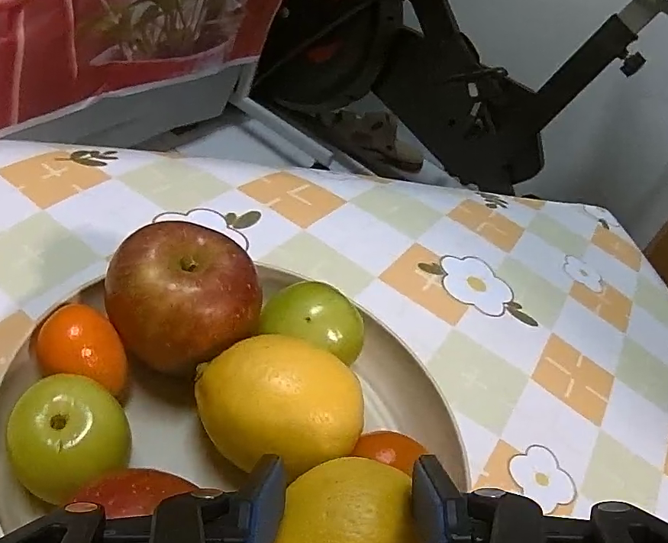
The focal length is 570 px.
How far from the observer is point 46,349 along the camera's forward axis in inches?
7.93

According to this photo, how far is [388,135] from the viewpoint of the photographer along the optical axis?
1.43m

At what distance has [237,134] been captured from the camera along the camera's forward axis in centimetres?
133.8

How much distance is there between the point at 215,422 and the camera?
20.0 centimetres

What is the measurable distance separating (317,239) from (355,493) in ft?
0.74

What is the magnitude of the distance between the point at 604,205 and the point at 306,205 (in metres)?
1.19

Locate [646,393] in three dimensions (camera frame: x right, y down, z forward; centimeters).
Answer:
(22.1, 8.1, 35.4)

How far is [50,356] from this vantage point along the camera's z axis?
0.20 m

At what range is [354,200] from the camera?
405 millimetres

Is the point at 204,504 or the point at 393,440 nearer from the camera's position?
the point at 204,504

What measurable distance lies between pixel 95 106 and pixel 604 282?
87.1 centimetres

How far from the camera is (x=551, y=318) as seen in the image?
0.38 meters

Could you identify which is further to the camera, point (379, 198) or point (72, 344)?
point (379, 198)

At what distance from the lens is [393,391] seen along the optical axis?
0.27 meters

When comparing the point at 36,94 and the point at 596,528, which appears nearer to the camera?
the point at 596,528

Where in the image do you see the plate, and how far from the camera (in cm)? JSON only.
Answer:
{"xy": [425, 375], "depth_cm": 26.4}

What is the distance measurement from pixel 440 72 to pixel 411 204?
2.628ft

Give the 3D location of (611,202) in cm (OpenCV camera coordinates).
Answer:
(69.7, -18.8, 132.0)
